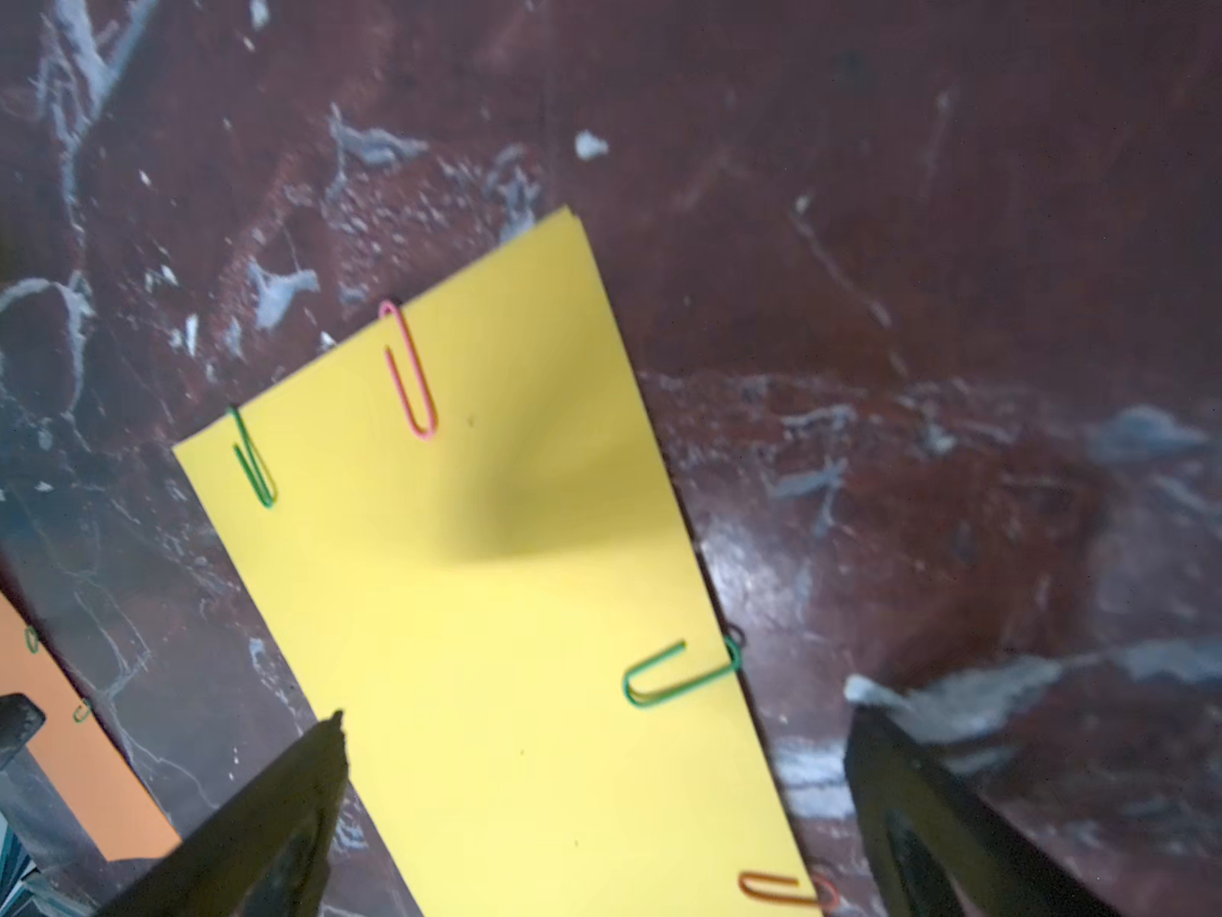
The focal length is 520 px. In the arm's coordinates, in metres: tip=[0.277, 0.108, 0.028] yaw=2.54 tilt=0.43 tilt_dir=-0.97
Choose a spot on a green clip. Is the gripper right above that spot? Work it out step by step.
Green clip: at (643, 698)
Spot straight below the gripper: (637, 672)
Offset right in the picture ≈ 0.002 m
Offset up in the picture ≈ -0.006 m
Picture right, in the arm's axes = (cos(yaw), sin(yaw)) = (cos(2.54), sin(2.54)) = (-0.824, 0.566)
Picture up, in the arm's axes = (-sin(yaw), cos(yaw)) = (-0.566, -0.824)
Move = offset right × picture right + offset up × picture up = 0.002 × (-0.824, 0.566) + (-0.006) × (-0.566, -0.824) = (0.002, 0.006) m
Target = tip + move = (0.277, 0.108) + (0.002, 0.006) = (0.279, 0.114) m
Distance to move = √(0.002² + 0.006²) = 0.006 m
Lined up (within 0.02 m)? 0.006 < 0.02, so yes
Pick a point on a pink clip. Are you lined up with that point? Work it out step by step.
Pink clip: at (389, 307)
Spot straight below the gripper: (637, 672)
Offset right in the picture ≈ -0.056 m
Offset up in the picture ≈ 0.072 m
Picture right, in the arm's axes = (cos(yaw), sin(yaw)) = (cos(2.54), sin(2.54)) = (-0.824, 0.566)
Picture up, in the arm's axes = (-sin(yaw), cos(yaw)) = (-0.566, -0.824)
Move = offset right × picture right + offset up × picture up = -0.056 × (-0.824, 0.566) + 0.072 × (-0.566, -0.824) = (0.005, -0.091) m
Target = tip + move = (0.277, 0.108) + (0.005, -0.091) = (0.282, 0.017) m
Distance to move = √(0.005² + (-0.091)²) = 0.091 m
Lined up (within 0.02 m)? 0.091 ≥ 0.02, so no
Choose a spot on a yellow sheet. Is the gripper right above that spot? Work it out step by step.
Yellow sheet: at (470, 571)
Spot straight below the gripper: (637, 672)
Offset right in the picture ≈ -0.043 m
Offset up in the picture ≈ 0.014 m
Picture right, in the arm's axes = (cos(yaw), sin(yaw)) = (cos(2.54), sin(2.54)) = (-0.824, 0.566)
Picture up, in the arm's axes = (-sin(yaw), cos(yaw)) = (-0.566, -0.824)
Move = offset right × picture right + offset up × picture up = -0.043 × (-0.824, 0.566) + 0.014 × (-0.566, -0.824) = (0.028, -0.036) m
Target = tip + move = (0.277, 0.108) + (0.028, -0.036) = (0.305, 0.072) m
Distance to move = √(0.028² + (-0.036)²) = 0.046 m
Lined up (within 0.02 m)? 0.046 ≥ 0.02, so no
